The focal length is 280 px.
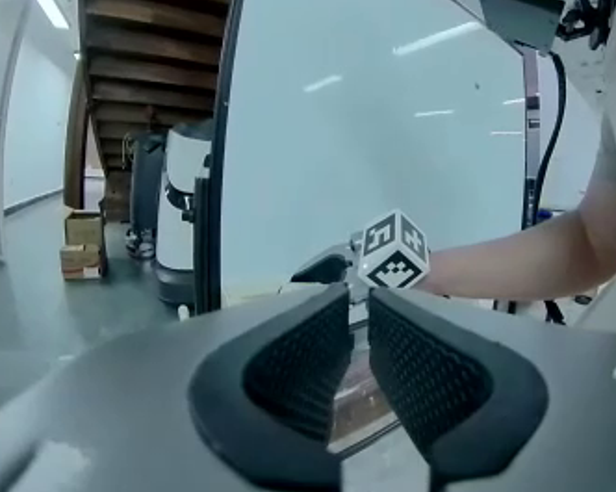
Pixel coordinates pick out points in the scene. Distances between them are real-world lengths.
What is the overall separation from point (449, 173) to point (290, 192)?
475mm

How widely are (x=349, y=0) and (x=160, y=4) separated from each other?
1.839 metres

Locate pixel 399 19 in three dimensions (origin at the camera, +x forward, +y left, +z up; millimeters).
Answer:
(471, -200, 506)

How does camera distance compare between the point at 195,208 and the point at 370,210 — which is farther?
the point at 370,210

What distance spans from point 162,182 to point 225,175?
1.446 meters

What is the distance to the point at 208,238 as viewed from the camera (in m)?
0.451

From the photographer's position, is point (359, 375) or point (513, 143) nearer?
point (513, 143)

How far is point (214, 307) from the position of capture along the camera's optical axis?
1.561 ft

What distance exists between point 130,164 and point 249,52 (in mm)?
2487

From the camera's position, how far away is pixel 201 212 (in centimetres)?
43.6

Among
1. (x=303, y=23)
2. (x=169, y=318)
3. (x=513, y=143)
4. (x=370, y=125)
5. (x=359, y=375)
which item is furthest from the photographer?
(x=169, y=318)

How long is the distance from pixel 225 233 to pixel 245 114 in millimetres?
194

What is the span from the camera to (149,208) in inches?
88.77

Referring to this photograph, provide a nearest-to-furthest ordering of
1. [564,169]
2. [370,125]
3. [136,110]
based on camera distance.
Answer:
1. [370,125]
2. [136,110]
3. [564,169]

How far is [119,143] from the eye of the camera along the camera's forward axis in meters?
2.587

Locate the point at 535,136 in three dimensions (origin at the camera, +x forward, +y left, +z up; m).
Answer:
(4.197, -4.556, 1.921)

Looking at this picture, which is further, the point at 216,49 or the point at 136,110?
the point at 136,110

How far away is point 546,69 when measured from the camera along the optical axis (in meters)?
3.610

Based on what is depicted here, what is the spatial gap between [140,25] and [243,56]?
198.4 centimetres

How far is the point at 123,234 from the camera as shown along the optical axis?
9.034 ft

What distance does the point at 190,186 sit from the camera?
1.535 m

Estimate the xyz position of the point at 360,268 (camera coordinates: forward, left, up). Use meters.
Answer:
(0.344, -0.063, -0.028)

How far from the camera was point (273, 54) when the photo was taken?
0.396 meters
